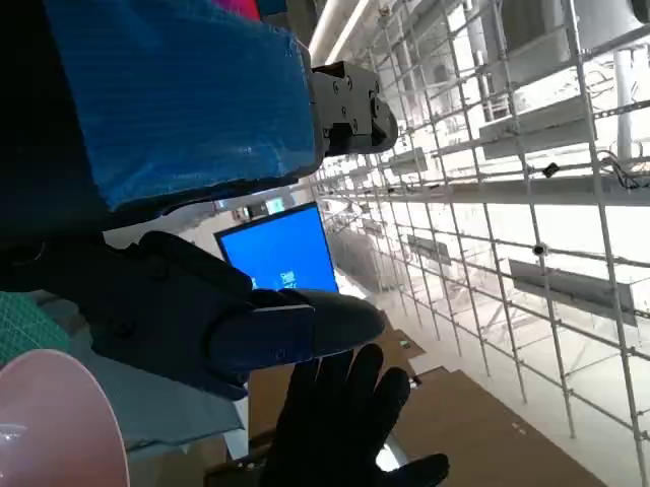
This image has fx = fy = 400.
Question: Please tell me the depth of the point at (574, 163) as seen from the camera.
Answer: ~8.6 feet

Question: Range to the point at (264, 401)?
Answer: ~11.7 feet

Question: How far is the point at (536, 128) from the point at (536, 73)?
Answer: ~1.2 feet

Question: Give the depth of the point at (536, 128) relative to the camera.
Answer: ~9.4 feet

